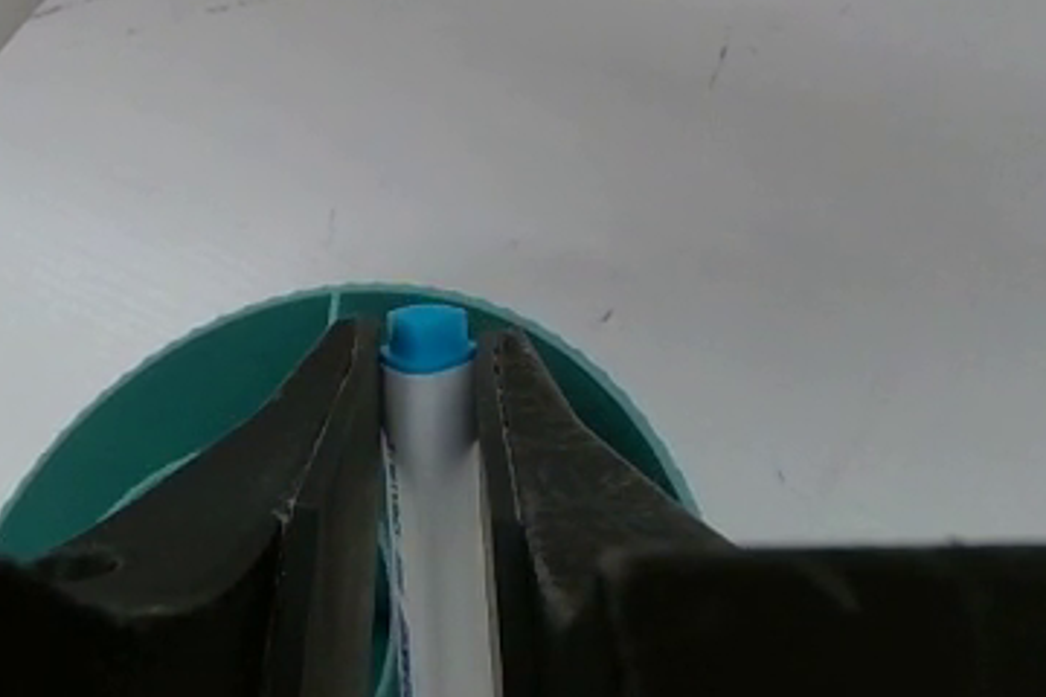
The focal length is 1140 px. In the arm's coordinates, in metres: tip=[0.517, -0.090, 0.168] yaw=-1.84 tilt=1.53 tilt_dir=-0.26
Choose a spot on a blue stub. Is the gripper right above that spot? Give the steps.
Blue stub: pixel (425, 338)
Spot straight below the gripper: (431, 349)
Error right in the image ≈ 0.002 m
Error up in the image ≈ -0.004 m
Image right, in the arm's axes = (cos(yaw), sin(yaw)) = (cos(-1.84), sin(-1.84)) = (-0.266, -0.964)
Image up, in the arm's axes = (-sin(yaw), cos(yaw)) = (0.964, -0.266)
Move = error right × image right + error up × image up = 0.002 × (-0.266, -0.964) + (-0.004) × (0.964, -0.266) = (-0.004, -0.001) m
Target = tip + move = (0.517, -0.090) + (-0.004, -0.001) = (0.513, -0.091) m
Length of the move = √((-0.004)² + (-0.001)²) = 0.004 m
Lined up (within 0.02 m)? 0.004 < 0.02, so yes
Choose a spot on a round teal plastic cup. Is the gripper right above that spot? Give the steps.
Round teal plastic cup: pixel (199, 384)
Spot straight below the gripper: (431, 349)
Error right in the image ≈ -0.070 m
Error up in the image ≈ 0.037 m (measured parallel to the ground, though from here the point appears below the landing spot)
Image right, in the arm's axes = (cos(yaw), sin(yaw)) = (cos(-1.84), sin(-1.84)) = (-0.266, -0.964)
Image up, in the arm's axes = (-sin(yaw), cos(yaw)) = (0.964, -0.266)
Move = error right × image right + error up × image up = -0.070 × (-0.266, -0.964) + 0.037 × (0.964, -0.266) = (0.054, 0.058) m
Target = tip + move = (0.517, -0.090) + (0.054, 0.058) = (0.571, -0.032) m
Length of the move = √(0.054² + 0.058²) = 0.079 m
Lined up (within 0.02 m)? 0.079 ≥ 0.02, so no
